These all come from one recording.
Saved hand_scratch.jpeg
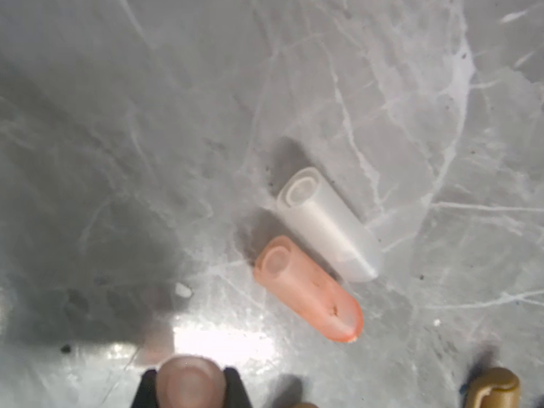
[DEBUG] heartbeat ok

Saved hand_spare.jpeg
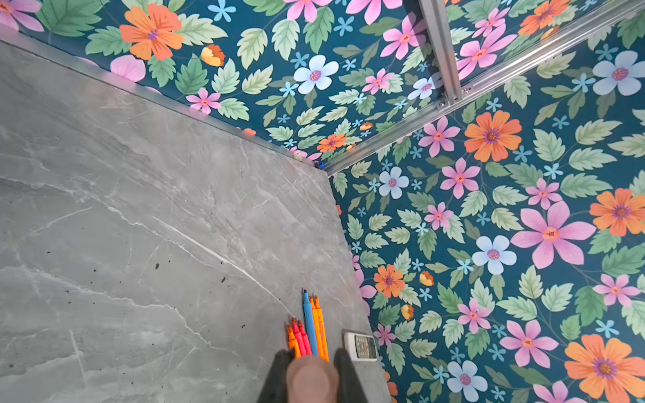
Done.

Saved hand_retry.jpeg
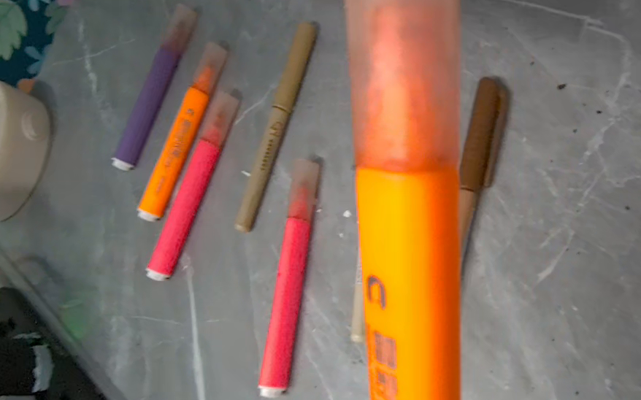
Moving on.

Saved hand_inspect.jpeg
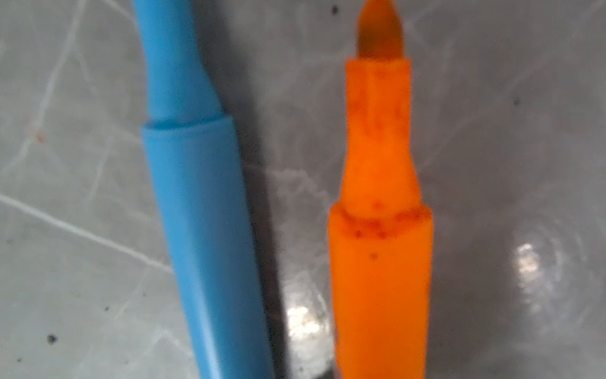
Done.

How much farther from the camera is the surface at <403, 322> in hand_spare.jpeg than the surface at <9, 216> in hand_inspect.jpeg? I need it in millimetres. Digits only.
670
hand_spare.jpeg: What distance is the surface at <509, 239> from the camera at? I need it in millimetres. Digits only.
660
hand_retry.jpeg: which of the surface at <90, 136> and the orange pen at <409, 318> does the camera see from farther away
surface at <90, 136>
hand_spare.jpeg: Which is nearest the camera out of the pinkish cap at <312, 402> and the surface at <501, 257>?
pinkish cap at <312, 402>
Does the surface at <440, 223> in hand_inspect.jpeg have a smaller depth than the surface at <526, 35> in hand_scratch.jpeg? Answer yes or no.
Yes.
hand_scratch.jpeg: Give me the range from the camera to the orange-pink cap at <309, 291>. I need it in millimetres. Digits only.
114
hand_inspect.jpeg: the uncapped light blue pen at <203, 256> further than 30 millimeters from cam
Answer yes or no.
Yes.
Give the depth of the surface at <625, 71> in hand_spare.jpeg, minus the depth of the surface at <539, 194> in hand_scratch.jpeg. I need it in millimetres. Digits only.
415
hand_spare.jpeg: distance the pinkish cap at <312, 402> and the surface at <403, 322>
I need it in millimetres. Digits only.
783
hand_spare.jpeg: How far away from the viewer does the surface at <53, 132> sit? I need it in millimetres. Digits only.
290
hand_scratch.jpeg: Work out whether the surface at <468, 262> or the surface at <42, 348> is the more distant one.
surface at <468, 262>
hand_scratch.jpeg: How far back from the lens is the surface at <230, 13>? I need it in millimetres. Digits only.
94
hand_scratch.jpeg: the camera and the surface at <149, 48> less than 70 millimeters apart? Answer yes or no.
No.
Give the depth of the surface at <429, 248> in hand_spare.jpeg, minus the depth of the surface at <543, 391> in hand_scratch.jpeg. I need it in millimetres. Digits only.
535
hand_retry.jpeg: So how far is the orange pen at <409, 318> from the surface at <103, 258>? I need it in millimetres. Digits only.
411
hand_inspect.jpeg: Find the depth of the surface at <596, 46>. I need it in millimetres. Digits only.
57
